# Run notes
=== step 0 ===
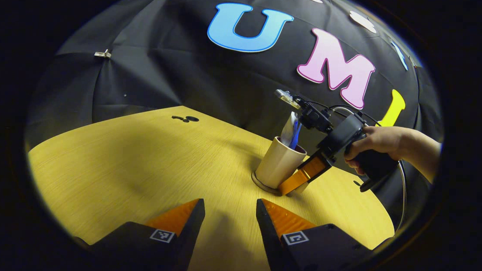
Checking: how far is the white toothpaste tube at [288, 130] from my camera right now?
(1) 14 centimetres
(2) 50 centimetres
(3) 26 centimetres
(3) 26 centimetres
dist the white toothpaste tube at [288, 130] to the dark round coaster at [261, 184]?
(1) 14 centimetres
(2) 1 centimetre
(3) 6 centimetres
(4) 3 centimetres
(1) 14 centimetres
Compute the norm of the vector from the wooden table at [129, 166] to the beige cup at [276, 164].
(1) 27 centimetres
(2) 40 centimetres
(1) 27 centimetres
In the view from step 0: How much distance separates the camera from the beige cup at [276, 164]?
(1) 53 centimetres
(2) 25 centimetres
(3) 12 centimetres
(2) 25 centimetres
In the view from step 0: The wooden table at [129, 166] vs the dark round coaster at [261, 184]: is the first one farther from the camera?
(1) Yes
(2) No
(2) No
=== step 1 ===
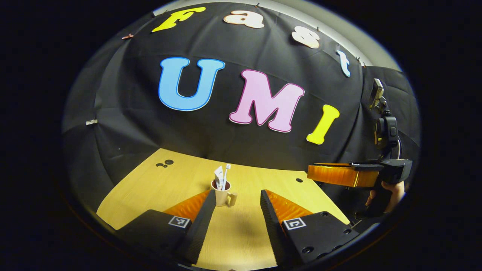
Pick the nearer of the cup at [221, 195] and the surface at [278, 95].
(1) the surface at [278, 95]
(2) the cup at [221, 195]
(2) the cup at [221, 195]
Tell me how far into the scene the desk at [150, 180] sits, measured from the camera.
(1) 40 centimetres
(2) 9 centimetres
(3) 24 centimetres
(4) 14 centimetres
(1) 40 centimetres
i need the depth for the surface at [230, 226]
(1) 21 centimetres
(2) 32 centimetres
(2) 32 centimetres
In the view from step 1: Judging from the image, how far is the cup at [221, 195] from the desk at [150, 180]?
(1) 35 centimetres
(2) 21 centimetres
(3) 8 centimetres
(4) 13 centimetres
(1) 35 centimetres
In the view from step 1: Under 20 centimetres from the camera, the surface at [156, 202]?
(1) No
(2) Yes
(1) No
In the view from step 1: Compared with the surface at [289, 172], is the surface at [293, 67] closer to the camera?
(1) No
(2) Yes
(2) Yes
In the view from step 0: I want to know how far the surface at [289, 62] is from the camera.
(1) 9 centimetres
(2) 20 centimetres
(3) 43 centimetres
(3) 43 centimetres
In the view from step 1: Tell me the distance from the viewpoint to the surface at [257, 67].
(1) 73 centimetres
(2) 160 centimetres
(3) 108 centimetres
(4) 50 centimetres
(4) 50 centimetres
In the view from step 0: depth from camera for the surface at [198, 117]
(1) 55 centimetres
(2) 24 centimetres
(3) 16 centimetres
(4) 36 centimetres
(1) 55 centimetres
